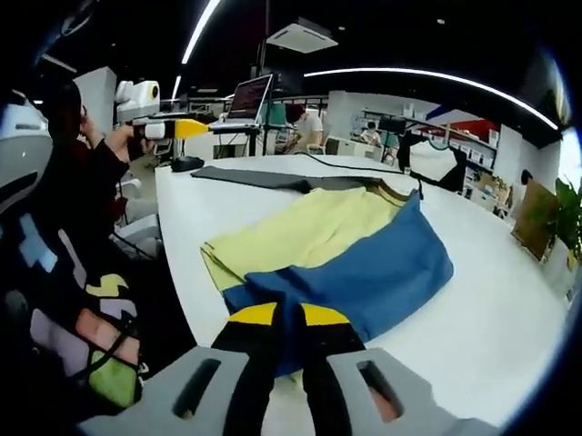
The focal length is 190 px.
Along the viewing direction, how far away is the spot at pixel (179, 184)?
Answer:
approximately 36.4 centimeters
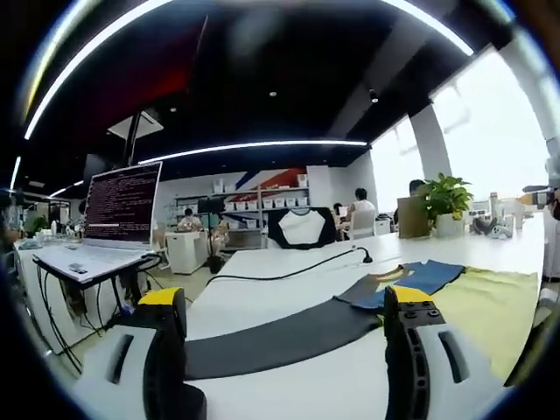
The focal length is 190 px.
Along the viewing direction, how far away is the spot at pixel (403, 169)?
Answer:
approximately 308.4 centimeters
